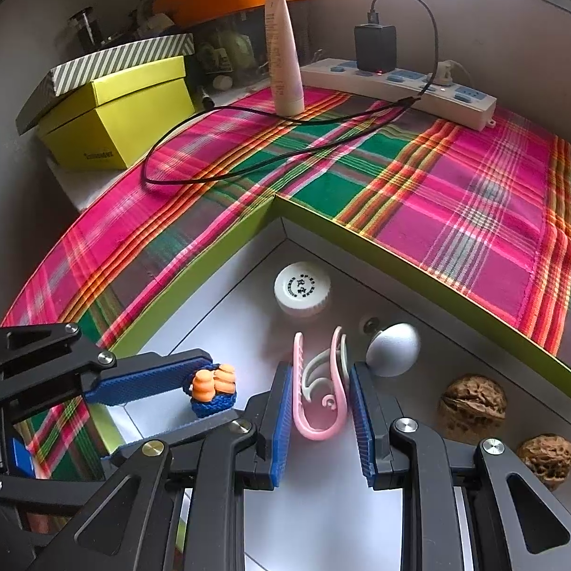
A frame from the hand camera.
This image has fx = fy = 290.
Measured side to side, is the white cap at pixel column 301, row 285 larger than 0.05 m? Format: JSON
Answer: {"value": false}
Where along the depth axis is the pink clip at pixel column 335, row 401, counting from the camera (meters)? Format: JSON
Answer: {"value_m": 0.110}
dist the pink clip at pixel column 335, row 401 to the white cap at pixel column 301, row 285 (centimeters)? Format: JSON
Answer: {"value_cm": 5.5}
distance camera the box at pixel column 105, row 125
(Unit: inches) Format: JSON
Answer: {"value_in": 8.5}
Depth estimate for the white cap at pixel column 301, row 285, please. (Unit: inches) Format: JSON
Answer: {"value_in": 5.3}
